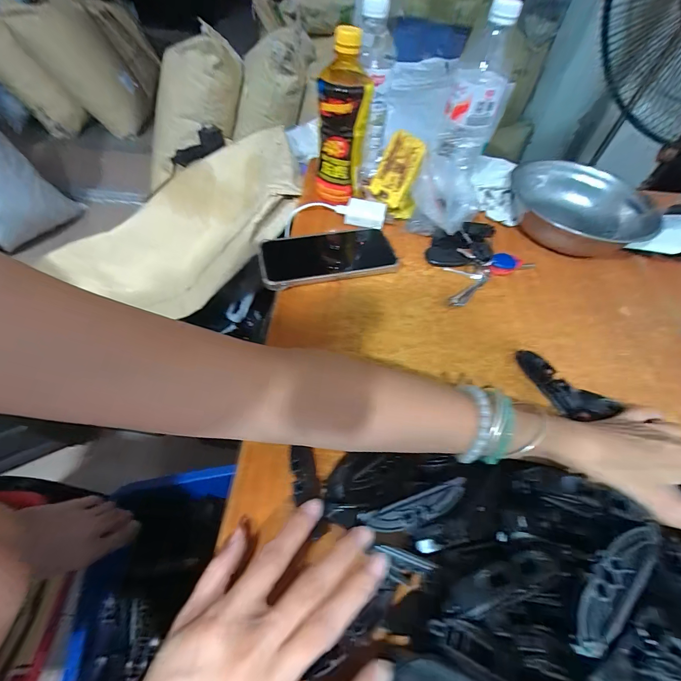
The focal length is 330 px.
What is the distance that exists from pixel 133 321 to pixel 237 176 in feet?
2.098

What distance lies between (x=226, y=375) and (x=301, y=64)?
122.6 cm

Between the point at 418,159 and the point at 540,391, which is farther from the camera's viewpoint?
the point at 418,159

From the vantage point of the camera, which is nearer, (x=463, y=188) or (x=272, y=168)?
(x=463, y=188)

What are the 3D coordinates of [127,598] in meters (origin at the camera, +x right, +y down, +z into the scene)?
(-0.302, 0.365, 0.478)

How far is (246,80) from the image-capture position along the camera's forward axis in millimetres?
1174

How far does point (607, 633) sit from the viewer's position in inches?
6.61

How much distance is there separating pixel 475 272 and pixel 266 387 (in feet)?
1.094

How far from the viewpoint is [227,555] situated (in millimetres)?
218

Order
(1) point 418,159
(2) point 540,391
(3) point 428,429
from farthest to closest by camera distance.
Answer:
(1) point 418,159, (2) point 540,391, (3) point 428,429

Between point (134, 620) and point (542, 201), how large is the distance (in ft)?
2.833

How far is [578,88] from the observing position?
1.039 metres

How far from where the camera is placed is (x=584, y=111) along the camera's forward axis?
43.22 inches

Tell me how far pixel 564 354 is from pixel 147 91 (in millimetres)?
2611

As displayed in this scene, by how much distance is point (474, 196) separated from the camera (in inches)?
19.35

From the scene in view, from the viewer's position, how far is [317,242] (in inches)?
22.09

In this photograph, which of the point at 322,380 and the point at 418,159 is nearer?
the point at 322,380

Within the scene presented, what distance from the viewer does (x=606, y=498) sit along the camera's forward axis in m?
0.201

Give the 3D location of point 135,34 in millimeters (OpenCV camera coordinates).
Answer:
(-1232, -1854, 1959)

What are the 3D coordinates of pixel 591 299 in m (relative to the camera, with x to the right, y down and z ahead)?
(0.317, -0.053, 0.401)

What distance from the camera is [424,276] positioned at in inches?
16.33

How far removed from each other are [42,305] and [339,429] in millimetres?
163

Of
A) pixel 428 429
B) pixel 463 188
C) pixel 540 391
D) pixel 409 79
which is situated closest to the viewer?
pixel 428 429
